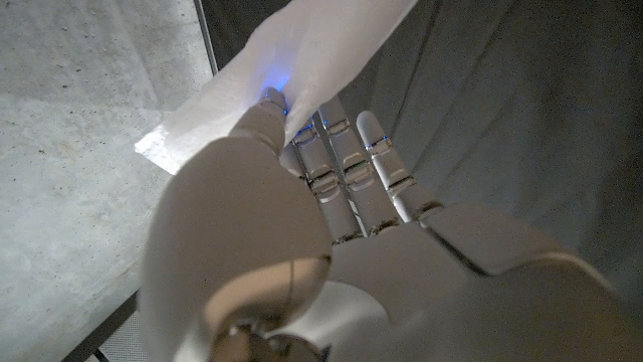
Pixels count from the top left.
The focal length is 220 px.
pixel (x=102, y=85) depth estimate	68.7 cm
pixel (x=360, y=109) / pixel (x=102, y=85) distance	78.4 cm
more distant of pixel (x=55, y=139) / pixel (x=86, y=303)	pixel (x=86, y=303)
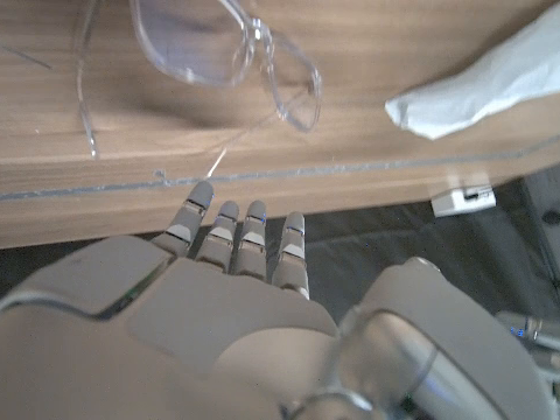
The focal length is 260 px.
the tissue near (x=512, y=76) depth estimate	20.2 cm
pixel (x=406, y=191) / the tissue near (x=512, y=76) distance	42.0 cm
more distant of pixel (x=226, y=124) / pixel (x=464, y=271)	pixel (x=464, y=271)
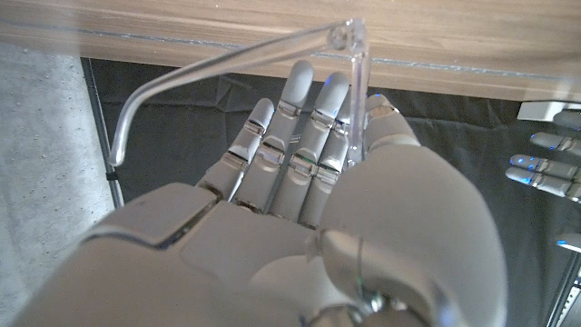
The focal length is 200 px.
pixel (x=312, y=172) depth estimate	12.1 cm
pixel (x=113, y=170) / pixel (x=477, y=121) distance	111.3 cm
more distant of pixel (x=103, y=37) / pixel (x=235, y=122)	pixel (x=235, y=122)
